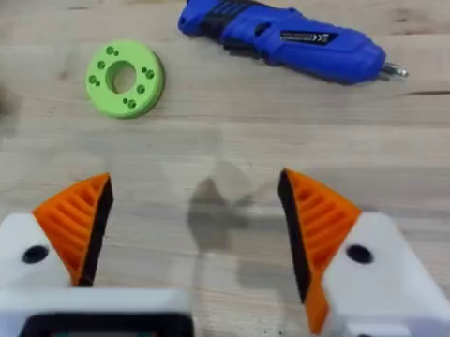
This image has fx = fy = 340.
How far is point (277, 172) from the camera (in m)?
0.358
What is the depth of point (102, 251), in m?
0.396
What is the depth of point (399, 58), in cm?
34.0
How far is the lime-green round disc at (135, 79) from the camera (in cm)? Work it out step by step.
Real size ≈ 9.3 cm
Edge pixels: (85, 79), (163, 79)
Size in the image = 163 − 85 = 78 px
Distance = focal length × real size ÷ size in the image = 340 × 9.3 ÷ 78 = 40.5 cm
